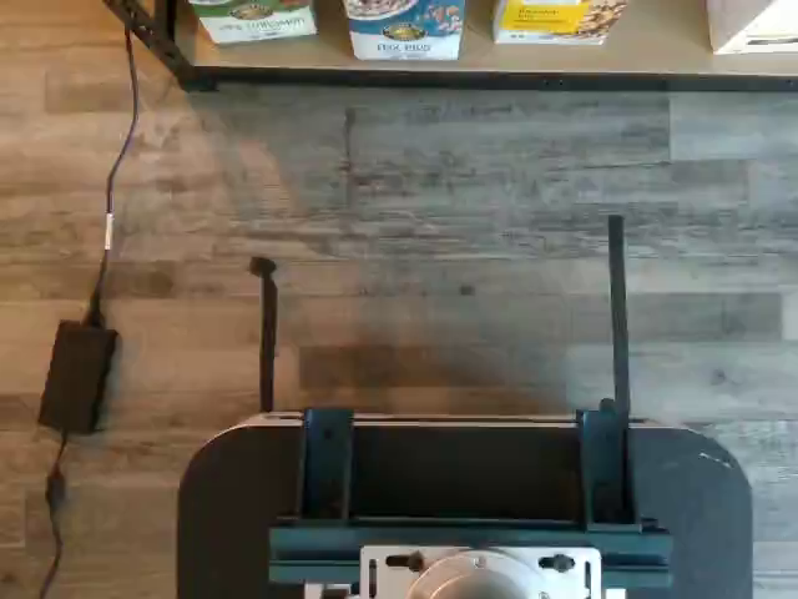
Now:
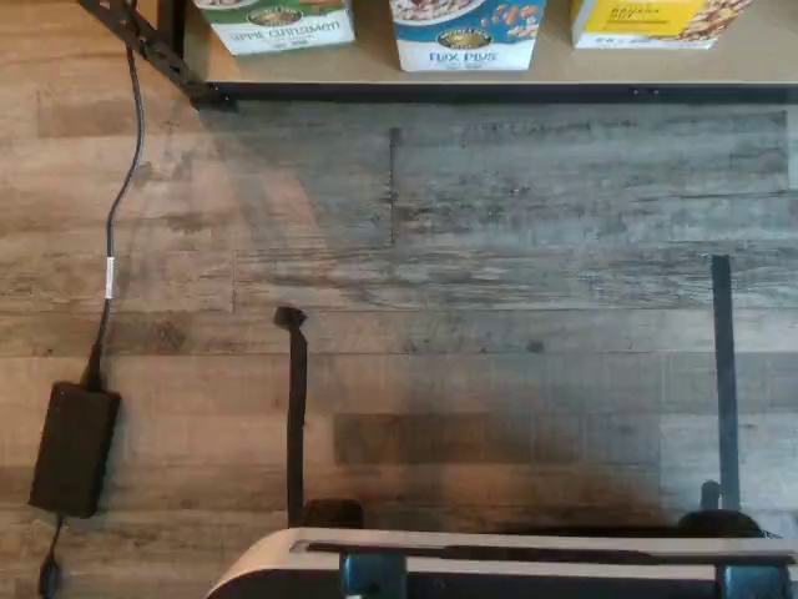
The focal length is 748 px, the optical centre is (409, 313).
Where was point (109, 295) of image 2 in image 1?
[108, 246]
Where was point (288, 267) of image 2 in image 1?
[261, 224]
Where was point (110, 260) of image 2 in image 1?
[109, 216]
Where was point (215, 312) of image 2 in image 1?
[198, 262]
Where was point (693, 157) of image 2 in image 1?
[594, 135]
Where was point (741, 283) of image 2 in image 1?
[632, 237]
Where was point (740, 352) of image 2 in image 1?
[631, 293]
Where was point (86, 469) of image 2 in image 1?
[88, 394]
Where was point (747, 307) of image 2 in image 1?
[637, 256]
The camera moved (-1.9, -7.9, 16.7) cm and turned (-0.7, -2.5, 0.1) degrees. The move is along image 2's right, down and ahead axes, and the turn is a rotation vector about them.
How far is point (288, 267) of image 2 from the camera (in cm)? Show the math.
Same point in image 1: (261, 224)
Lens distortion: small
With the camera's turn undone = (261, 224) rotated by (0.7, 2.5, -0.1) degrees = (294, 216)
Disparity in y = 216 − 267 = -51 px
Pixels from centre = 216 − 313 = -97 px
Depth = (focal length × move down − pixels from centre × move ahead) / disparity = (748 × (-7.9) − (-97) × 16.7) / (-51) = (-5909.2 − (-1619.9)) / (-51) = -4289.3 / (-51) = 84.1 cm
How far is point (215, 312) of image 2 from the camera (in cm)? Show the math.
Same point in image 1: (198, 262)
Lens distortion: small
With the camera's turn undone = (198, 262) rotated by (0.7, 2.5, -0.1) degrees = (233, 254)
Disparity in y = 254 − 312 = -58 px
Pixels from centre = 254 − 313 = -59 px
Depth = (focal length × move down − pixels from centre × move ahead) / disparity = (748 × (-7.9) − (-59) × 16.7) / (-58) = (-5909.2 − (-985.3)) / (-58) = -4923.9 / (-58) = 84.9 cm
